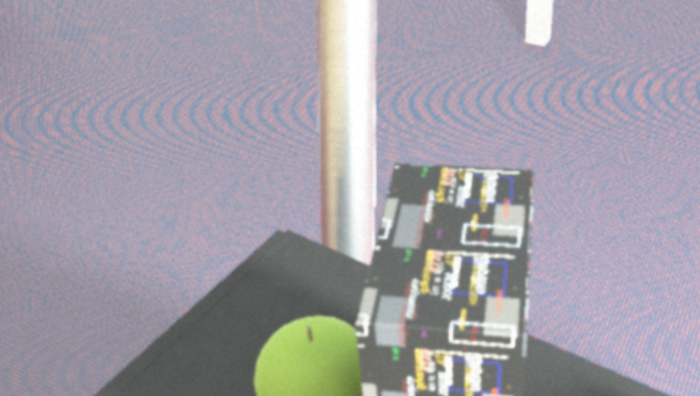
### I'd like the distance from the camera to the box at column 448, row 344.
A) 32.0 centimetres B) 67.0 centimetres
A

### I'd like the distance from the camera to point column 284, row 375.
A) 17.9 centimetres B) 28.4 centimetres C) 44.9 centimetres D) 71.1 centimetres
C

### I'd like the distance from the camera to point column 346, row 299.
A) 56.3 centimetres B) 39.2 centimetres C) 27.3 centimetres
A

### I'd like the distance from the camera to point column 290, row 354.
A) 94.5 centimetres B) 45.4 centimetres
B

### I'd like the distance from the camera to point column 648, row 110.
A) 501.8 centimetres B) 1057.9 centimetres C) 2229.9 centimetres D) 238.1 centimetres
D

